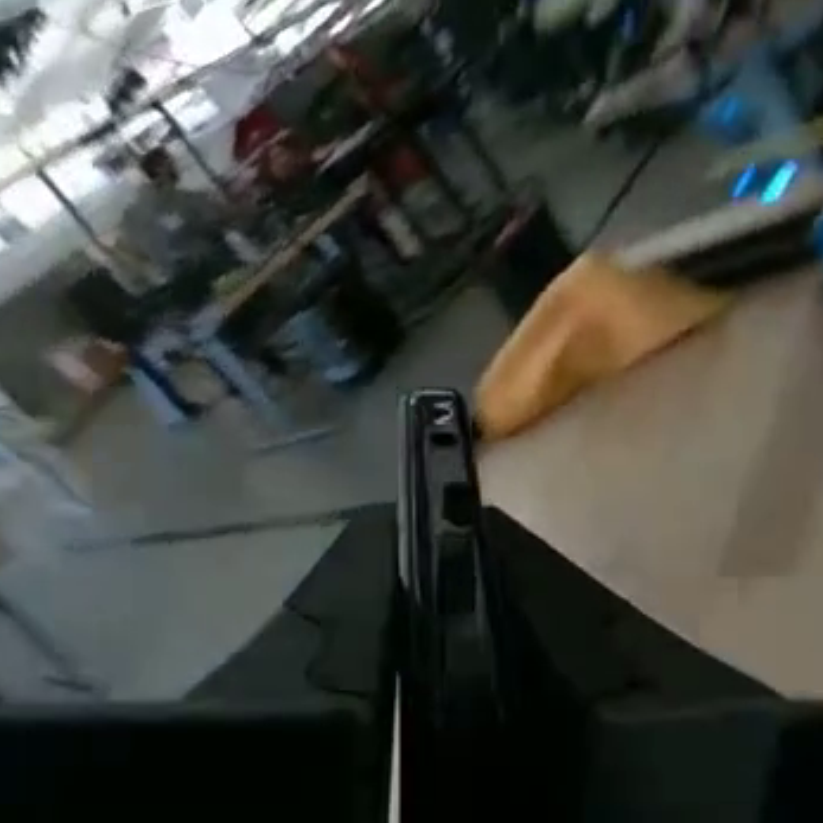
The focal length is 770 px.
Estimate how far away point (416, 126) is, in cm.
487.0
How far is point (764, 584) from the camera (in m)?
0.380
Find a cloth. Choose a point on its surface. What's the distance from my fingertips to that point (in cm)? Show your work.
Where the fingertips would meet: at (435, 538), depth ≈ 11.0 cm
Cloth: at (608, 314), depth ≈ 65.7 cm
Forward = object depth − fingertip depth = 65.7 − 11.0 = 54.7 cm
Right of the fingertips ≈ 19.9 cm
Down from the fingertips ≈ -9.5 cm
Total distance = √(forward² + right² + down²) = √(54.7² + 19.9² + (-9.5)²) = 59.0 cm
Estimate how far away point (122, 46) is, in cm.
453.1
